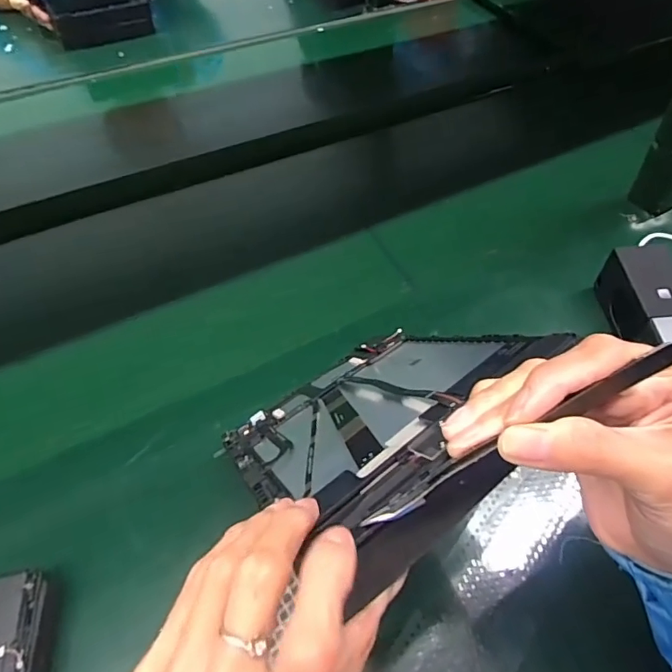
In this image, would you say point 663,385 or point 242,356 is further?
point 242,356

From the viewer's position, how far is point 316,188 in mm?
1470

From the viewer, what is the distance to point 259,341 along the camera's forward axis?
0.509m

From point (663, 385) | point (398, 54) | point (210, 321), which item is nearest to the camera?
point (663, 385)

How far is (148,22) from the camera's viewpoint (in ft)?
2.835

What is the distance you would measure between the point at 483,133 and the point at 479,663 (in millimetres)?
1142

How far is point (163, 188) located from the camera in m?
0.630

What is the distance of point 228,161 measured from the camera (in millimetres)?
616

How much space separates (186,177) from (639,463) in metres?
0.603

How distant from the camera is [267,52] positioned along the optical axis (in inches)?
43.91

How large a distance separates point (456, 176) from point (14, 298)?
102.1cm

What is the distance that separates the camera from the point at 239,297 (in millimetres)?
506

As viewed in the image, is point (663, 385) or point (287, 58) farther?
point (287, 58)

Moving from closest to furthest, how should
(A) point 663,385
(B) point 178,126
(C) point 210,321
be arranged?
1. (A) point 663,385
2. (C) point 210,321
3. (B) point 178,126

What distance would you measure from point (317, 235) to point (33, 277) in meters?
0.900

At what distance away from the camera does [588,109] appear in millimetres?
930

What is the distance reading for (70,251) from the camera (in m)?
0.783

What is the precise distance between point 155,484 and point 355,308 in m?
0.233

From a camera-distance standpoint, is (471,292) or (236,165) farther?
(236,165)

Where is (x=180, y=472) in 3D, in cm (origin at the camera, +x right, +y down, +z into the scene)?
(-11.4, 10.0, 40.6)

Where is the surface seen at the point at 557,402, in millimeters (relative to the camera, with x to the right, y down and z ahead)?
(72, 21, 152)

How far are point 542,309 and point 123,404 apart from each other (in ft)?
1.333

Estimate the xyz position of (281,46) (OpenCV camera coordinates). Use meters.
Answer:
(-0.124, -0.687, 1.098)
